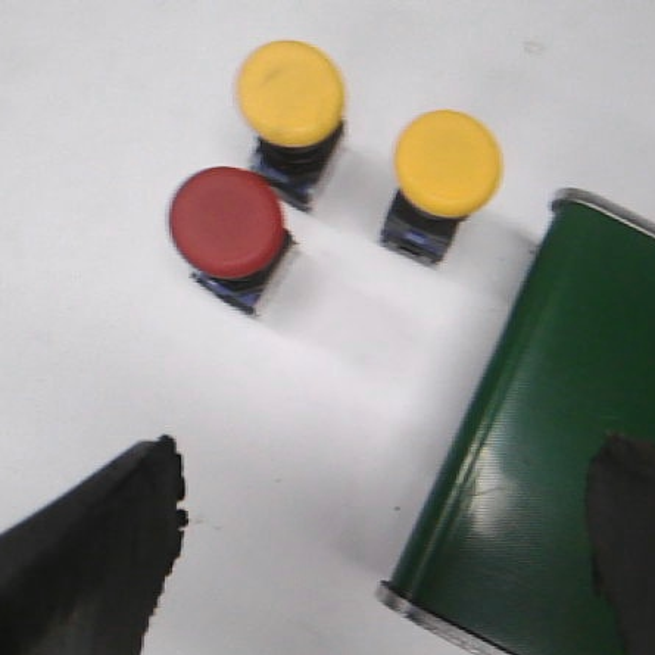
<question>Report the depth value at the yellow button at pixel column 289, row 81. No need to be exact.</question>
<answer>approximately 25 cm</answer>
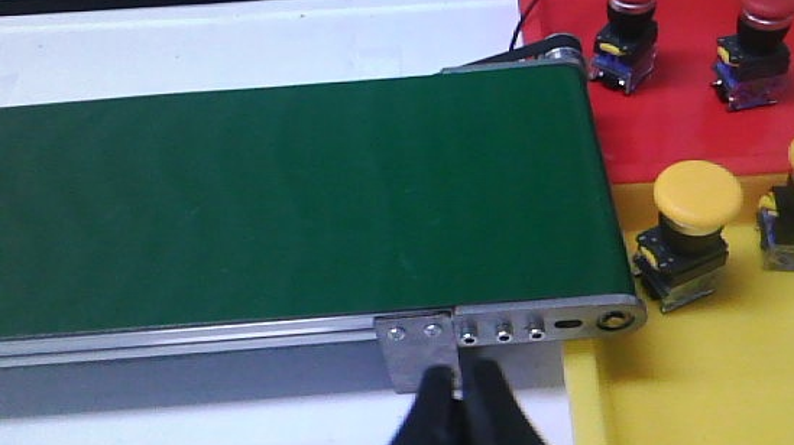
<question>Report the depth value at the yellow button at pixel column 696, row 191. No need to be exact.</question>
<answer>approximately 31 cm</answer>
